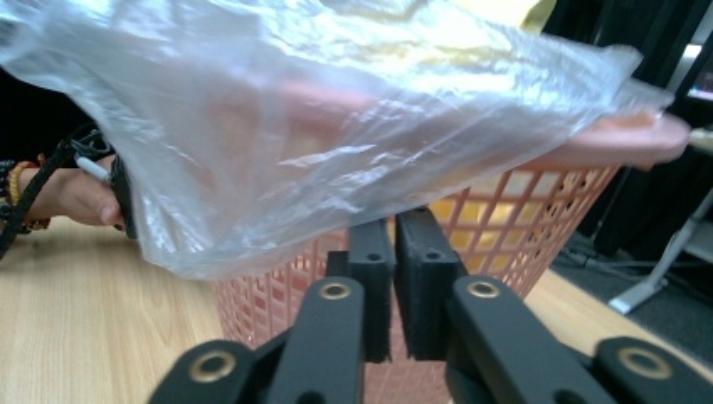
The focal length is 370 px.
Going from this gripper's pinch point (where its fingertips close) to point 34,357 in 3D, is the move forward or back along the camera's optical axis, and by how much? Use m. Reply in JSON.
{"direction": "forward", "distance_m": 0.174}

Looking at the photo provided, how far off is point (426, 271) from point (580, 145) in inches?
2.45

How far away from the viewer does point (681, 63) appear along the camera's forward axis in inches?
61.48

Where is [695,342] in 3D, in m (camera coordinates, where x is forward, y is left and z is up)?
(1.366, -1.280, -0.524)

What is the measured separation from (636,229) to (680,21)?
3.220 ft

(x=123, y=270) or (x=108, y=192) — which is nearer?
(x=108, y=192)

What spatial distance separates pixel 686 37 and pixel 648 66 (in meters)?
0.151

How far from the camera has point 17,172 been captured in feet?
1.143

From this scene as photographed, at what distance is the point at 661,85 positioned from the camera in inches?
64.32

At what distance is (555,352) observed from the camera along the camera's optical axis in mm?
53

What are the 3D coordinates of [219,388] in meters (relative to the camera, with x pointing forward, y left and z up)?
(0.050, 0.019, -0.026)

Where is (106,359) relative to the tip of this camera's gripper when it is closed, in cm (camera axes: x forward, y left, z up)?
(18.3, 21.1, -11.9)

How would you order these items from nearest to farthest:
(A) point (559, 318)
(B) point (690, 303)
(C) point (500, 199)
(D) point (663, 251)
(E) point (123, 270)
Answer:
(C) point (500, 199)
(E) point (123, 270)
(A) point (559, 318)
(B) point (690, 303)
(D) point (663, 251)

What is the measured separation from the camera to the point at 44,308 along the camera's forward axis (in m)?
0.327

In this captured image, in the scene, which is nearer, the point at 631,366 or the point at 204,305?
the point at 631,366

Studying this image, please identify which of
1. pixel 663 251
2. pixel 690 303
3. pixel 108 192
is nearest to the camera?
pixel 108 192

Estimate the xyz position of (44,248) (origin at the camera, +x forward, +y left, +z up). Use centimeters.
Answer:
(39.5, 33.9, -4.9)

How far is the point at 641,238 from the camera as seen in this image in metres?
1.880

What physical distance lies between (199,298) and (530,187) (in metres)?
0.342

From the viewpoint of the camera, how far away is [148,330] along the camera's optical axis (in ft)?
1.066

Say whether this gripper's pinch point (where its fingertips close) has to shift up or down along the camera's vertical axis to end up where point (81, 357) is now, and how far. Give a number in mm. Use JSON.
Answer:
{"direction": "down", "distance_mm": 117}

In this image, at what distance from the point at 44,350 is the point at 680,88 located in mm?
2175

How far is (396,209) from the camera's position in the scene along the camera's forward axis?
99mm

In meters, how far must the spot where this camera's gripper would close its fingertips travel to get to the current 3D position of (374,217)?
0.015

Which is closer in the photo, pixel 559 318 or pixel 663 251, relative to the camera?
pixel 559 318

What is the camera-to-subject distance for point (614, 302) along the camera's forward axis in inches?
57.93

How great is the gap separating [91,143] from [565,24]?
1603mm
